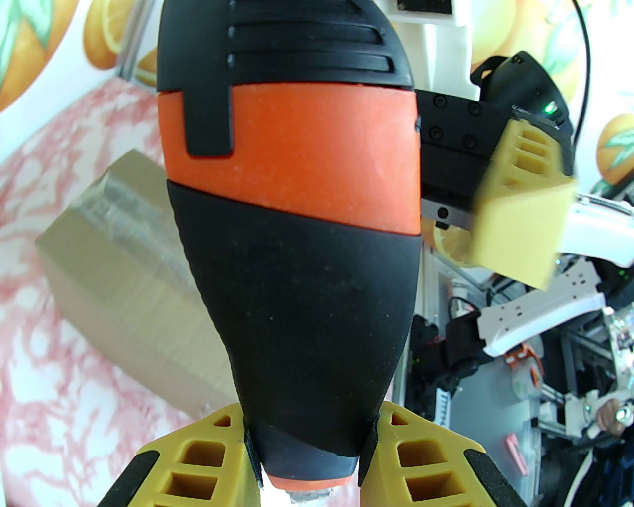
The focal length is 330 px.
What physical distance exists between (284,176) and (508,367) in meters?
0.864

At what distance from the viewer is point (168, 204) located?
250 mm

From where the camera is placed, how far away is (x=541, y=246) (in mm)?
73

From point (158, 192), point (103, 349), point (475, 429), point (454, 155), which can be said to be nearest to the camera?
point (454, 155)

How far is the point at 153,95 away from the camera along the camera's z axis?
1.770 ft

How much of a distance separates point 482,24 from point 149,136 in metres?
0.581

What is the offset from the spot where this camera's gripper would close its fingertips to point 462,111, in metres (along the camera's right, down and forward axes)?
(0.071, -0.108, 0.031)

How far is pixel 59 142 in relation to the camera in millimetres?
383

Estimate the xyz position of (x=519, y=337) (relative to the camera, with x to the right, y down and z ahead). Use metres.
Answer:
(0.289, 0.113, 0.378)

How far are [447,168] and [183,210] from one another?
0.388 feet

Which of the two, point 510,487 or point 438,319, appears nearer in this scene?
point 510,487

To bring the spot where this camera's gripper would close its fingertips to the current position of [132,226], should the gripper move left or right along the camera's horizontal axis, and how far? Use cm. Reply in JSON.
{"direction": "left", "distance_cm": 12.5}

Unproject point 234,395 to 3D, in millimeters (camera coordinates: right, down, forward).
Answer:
(-50, 93, 204)

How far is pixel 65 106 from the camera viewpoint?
1.369 feet

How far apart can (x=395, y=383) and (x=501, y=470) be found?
0.376m

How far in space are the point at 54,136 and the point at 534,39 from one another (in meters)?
0.799

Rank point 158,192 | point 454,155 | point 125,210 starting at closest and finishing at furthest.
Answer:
point 454,155 → point 125,210 → point 158,192

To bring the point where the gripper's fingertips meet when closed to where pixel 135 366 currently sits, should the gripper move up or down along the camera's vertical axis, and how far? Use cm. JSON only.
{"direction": "down", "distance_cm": 5.1}

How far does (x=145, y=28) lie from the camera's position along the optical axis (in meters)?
0.469

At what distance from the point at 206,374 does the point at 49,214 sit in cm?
33.1

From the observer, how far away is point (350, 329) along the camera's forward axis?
5.7cm

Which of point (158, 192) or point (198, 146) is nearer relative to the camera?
point (198, 146)

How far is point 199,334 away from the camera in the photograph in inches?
8.29

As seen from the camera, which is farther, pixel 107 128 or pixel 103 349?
pixel 107 128

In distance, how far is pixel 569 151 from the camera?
0.076m

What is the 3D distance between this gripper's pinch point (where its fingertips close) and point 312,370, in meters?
0.038

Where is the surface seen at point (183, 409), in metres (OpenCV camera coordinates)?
(-0.131, 0.160, 0.302)
